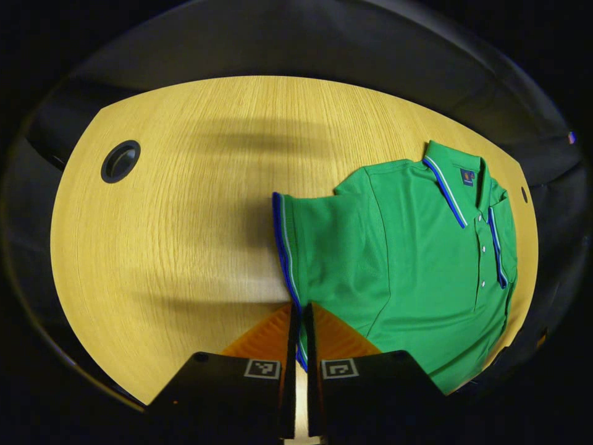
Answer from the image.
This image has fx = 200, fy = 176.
Input: Let me know the depth of the spot at pixel (x=163, y=251).
Output: 13 centimetres
Input: I'd like the distance from the camera to the spot at pixel (x=222, y=225).
Output: 14 centimetres
Input: Give the depth of the spot at pixel (x=260, y=162) relative to the camera.
Output: 16 centimetres
Input: How far away from the viewer does the spot at pixel (x=228, y=169) sit?
Output: 15 centimetres
Input: Taking depth into account, what's the distance between the spot at pixel (x=275, y=199) and the spot at pixel (x=222, y=225)?
Output: 5 centimetres
Input: How much distance separates the camera from the spot at pixel (x=370, y=205)?
Output: 16 centimetres
Input: Depth reading at the spot at pixel (x=275, y=199)?
Output: 15 centimetres
